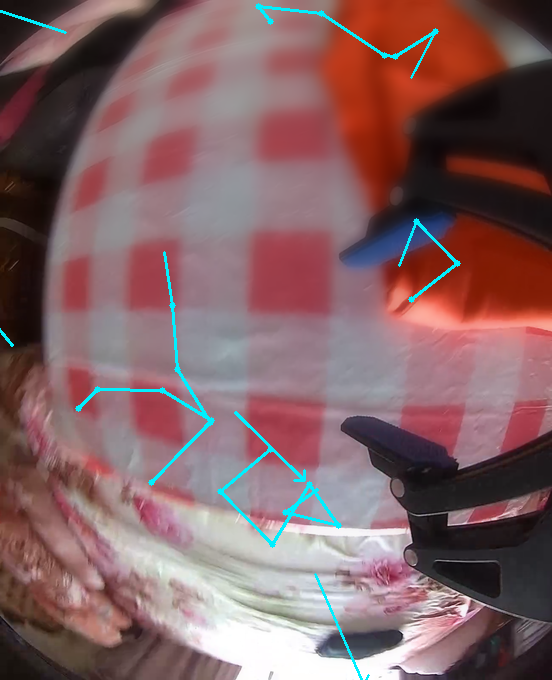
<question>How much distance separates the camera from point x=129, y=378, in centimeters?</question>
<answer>20.2 cm</answer>
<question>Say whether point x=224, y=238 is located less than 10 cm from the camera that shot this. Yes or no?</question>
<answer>no</answer>
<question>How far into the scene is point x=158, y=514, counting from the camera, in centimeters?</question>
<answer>38.2 cm</answer>
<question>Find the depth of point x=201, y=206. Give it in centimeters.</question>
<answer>17.4 cm</answer>
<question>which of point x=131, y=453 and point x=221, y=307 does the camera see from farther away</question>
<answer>point x=131, y=453</answer>
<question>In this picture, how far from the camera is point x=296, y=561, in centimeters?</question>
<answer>34.0 cm</answer>
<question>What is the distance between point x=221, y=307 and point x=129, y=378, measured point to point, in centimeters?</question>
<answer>11.1 cm</answer>
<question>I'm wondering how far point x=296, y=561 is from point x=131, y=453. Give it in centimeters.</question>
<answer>35.3 cm</answer>
